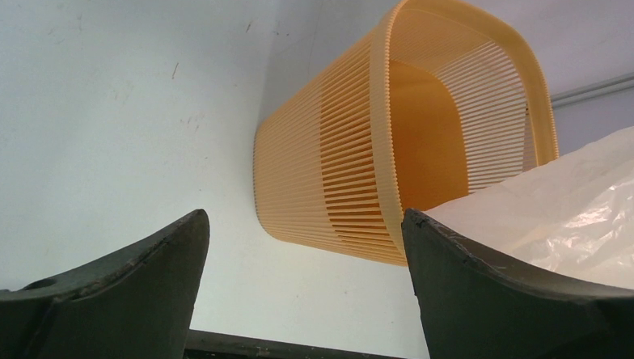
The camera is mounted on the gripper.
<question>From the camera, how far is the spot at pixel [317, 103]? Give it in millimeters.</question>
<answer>346</answer>
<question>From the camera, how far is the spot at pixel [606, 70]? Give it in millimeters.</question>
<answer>836</answer>
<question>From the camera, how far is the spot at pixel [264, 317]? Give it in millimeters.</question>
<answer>489</answer>
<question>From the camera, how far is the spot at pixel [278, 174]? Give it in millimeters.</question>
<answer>422</answer>
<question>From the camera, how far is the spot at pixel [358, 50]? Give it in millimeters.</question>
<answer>292</answer>
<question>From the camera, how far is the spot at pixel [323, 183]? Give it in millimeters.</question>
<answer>327</answer>
